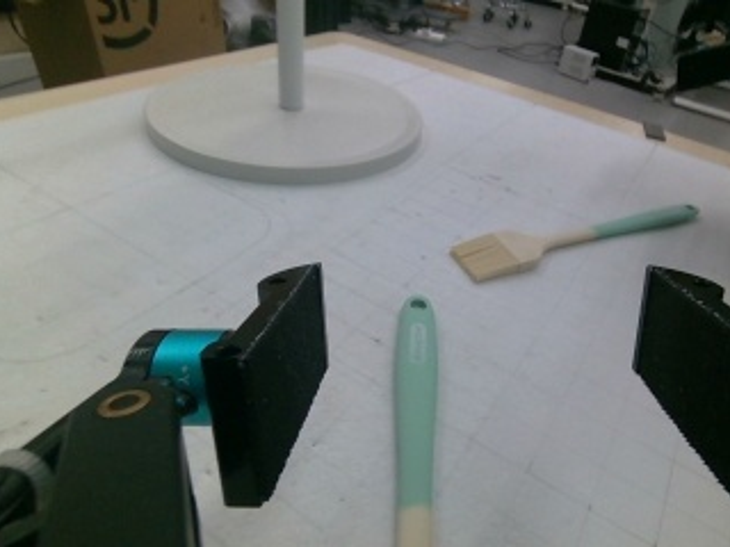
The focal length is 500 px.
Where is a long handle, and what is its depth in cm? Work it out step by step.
Location: (414, 381)
Endpoints: (395, 421), (434, 421)
Apparent span = 434 - 395 = 39 px
True span ~ 1.5 cm
Distance from the camera = focal length * true span / apparent span = 500 * 1.5 / 39 = 19.2 cm
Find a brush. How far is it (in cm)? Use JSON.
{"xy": [503, 254], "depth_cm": 28.2}
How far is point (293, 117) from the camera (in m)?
0.38
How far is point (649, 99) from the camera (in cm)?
280.8
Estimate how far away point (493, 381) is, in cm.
21.6
